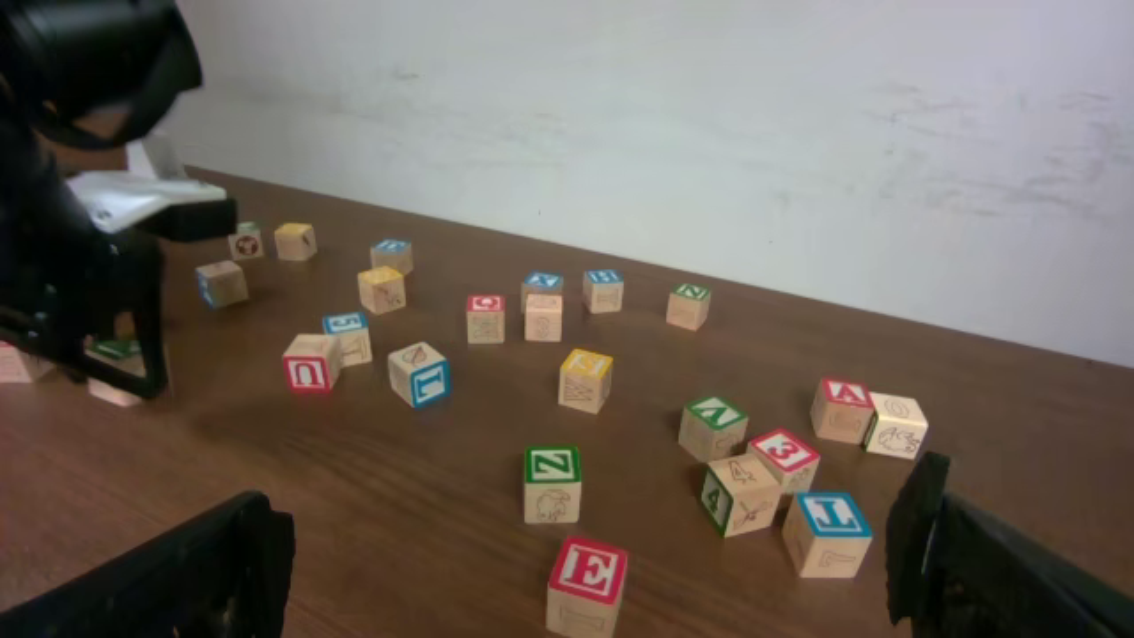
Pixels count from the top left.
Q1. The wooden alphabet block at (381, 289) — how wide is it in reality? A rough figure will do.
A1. 4 centimeters

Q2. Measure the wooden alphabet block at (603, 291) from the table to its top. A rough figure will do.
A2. 3 centimeters

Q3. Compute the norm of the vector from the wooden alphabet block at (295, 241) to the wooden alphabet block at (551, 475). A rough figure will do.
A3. 44 centimeters

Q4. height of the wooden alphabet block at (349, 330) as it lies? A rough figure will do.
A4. 3 centimeters

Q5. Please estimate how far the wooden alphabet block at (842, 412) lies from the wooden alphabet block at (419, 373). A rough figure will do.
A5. 29 centimeters

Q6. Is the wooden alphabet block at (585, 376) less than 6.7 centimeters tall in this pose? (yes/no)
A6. yes

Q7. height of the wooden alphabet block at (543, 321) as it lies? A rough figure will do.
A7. 3 centimeters

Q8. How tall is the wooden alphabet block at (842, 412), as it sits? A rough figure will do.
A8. 3 centimeters

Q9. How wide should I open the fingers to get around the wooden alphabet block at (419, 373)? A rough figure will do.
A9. 4 centimeters

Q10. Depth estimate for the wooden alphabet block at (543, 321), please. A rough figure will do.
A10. 49 centimeters

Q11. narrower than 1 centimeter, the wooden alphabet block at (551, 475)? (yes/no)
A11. no

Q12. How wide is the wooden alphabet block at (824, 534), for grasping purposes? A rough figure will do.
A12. 4 centimeters

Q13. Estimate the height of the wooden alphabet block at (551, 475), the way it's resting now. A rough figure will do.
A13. 3 centimeters

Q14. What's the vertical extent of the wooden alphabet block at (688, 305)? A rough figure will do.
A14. 3 centimeters

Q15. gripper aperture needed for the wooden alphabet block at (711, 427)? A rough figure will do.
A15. 4 centimeters

